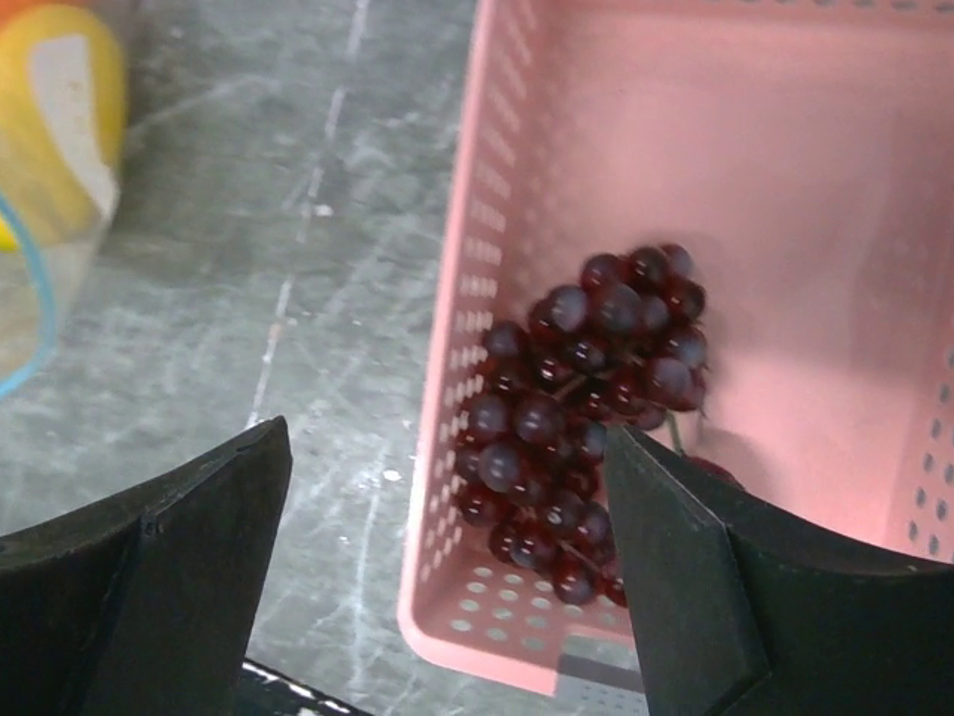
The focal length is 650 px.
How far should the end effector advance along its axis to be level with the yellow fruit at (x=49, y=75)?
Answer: 20.3cm.
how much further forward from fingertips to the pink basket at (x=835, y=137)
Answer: 17.4cm.
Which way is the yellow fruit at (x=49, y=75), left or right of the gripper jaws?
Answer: Left.
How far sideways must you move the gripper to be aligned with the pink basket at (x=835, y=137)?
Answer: Right by 16.5cm.
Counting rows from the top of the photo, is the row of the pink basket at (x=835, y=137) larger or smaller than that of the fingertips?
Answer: Smaller.
